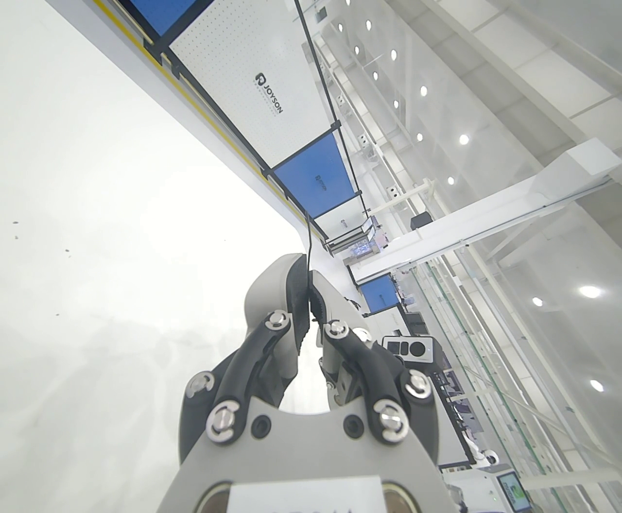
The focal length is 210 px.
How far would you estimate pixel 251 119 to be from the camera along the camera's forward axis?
64.04 inches

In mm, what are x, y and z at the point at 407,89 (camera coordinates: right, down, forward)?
(1945, -3212, 4035)

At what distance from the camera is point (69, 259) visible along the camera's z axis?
15.8 centimetres

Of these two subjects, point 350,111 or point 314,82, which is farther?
point 350,111

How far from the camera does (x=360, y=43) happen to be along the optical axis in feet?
15.130

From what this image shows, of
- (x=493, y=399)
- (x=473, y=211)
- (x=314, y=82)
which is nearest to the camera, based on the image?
(x=314, y=82)

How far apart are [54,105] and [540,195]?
3.803 meters

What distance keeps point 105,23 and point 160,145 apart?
4.749 feet

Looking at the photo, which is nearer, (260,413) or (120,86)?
(260,413)

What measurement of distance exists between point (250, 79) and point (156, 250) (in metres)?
1.710

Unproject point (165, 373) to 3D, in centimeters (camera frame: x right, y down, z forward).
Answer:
(-12.1, 9.9, 19.0)

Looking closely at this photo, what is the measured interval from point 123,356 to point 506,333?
17.830ft

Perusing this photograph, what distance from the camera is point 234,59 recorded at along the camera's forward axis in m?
1.342

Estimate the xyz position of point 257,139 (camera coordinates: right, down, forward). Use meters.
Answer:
(-0.376, -0.990, 1.760)

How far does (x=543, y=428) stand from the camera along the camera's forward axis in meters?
3.706

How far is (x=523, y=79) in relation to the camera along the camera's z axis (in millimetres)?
2484

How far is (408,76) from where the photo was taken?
3915 millimetres

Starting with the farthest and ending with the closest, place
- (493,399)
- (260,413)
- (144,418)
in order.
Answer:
(493,399) > (144,418) > (260,413)

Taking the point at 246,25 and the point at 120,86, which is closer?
the point at 120,86

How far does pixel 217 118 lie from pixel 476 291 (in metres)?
5.082

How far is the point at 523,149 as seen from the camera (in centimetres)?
276.2

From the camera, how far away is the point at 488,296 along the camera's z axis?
13.211 ft

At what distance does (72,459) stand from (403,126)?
576.7 centimetres
